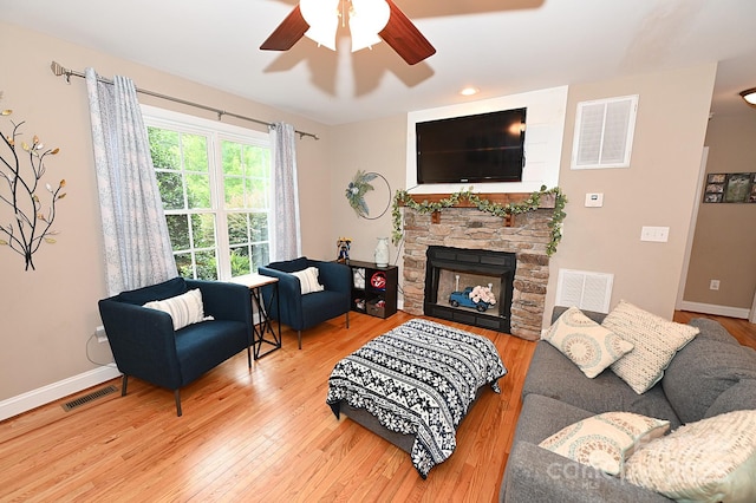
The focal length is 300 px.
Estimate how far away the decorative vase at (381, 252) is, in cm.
375.2
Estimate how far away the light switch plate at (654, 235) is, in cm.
255.7
